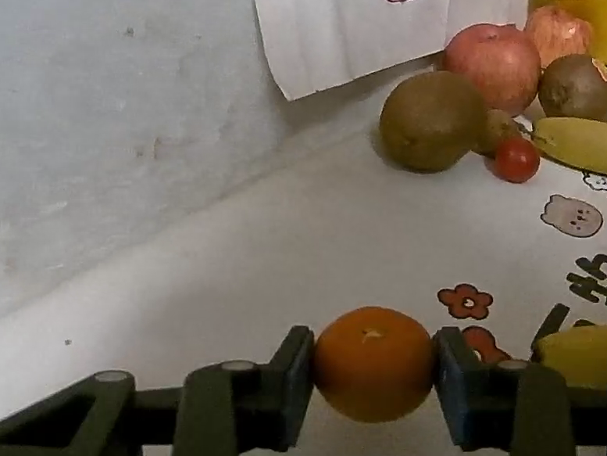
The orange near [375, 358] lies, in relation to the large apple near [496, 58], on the left side of it in the image.
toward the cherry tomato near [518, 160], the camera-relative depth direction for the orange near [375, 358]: farther
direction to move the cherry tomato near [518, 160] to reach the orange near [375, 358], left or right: left
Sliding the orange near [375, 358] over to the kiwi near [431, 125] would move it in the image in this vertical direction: up.
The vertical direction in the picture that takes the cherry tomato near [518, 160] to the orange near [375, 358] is down.
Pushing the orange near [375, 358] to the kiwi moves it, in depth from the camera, farther
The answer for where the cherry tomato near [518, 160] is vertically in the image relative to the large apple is down.
